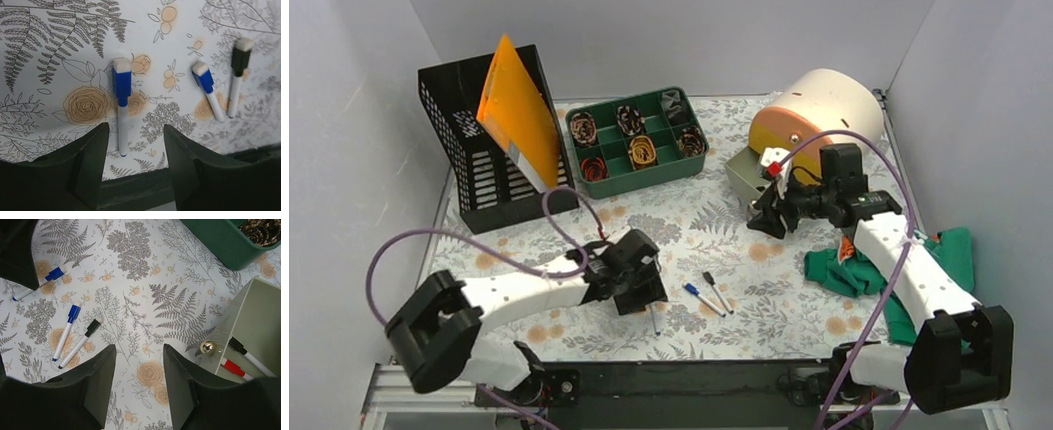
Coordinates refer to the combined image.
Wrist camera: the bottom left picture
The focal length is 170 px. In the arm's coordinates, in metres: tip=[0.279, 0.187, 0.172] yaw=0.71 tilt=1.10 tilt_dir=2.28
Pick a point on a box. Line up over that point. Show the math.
Box: pixel (259, 329)
Where the gripper would land: (139, 357)
Offset right in the image ~ 0.191 m
Offset up in the image ~ 0.043 m
Image right, in the arm's axes = (cos(yaw), sin(yaw)) = (cos(0.71), sin(0.71)) = (0.758, 0.652)
Image up, in the arm's axes = (-sin(yaw), cos(yaw)) = (-0.652, 0.758)
Move = offset right * image right + offset up * image up = 0.191 * (0.758, 0.652) + 0.043 * (-0.652, 0.758) = (0.117, 0.157) m
Goal = tip + move = (0.279, 0.187) + (0.117, 0.157) = (0.396, 0.344) m
Length of the move = sqrt(0.117**2 + 0.157**2) = 0.196 m
Lined up before moving (within 0.02 m)? 0.196 >= 0.02, so no
